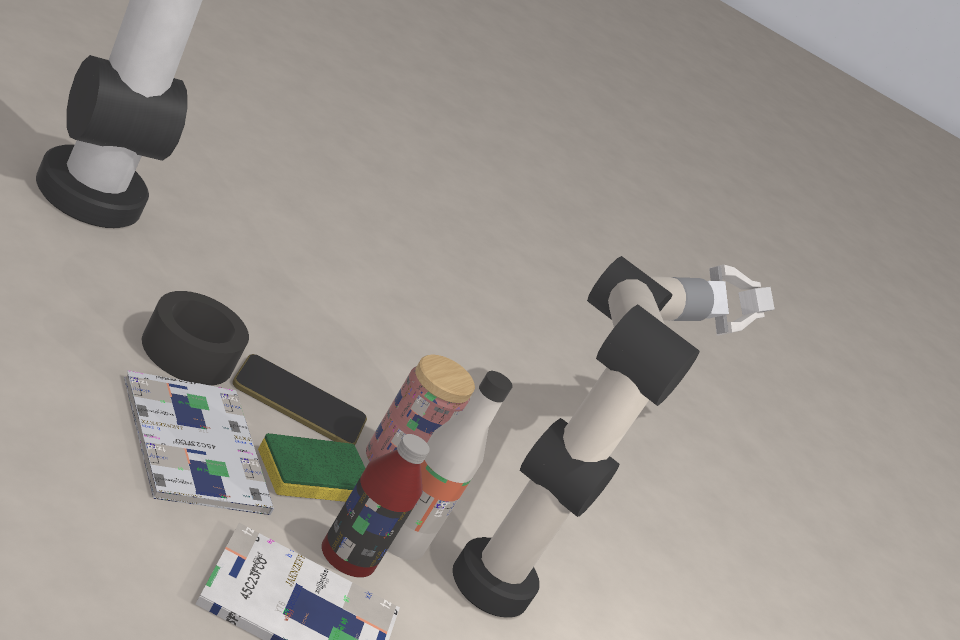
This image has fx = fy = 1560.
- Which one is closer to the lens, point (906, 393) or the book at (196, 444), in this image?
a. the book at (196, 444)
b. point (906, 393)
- a. the book at (196, 444)
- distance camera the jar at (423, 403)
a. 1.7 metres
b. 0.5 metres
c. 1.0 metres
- a. 1.7 metres
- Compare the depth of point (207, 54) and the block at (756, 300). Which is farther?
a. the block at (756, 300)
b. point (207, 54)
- b. point (207, 54)
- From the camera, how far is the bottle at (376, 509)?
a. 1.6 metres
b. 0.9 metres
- a. 1.6 metres
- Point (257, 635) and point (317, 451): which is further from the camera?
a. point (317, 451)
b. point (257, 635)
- a. point (317, 451)
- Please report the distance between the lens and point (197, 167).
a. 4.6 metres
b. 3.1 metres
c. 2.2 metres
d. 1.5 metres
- c. 2.2 metres
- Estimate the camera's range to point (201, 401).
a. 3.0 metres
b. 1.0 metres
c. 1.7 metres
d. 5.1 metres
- c. 1.7 metres
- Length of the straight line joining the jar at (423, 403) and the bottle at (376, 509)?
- 0.2 metres
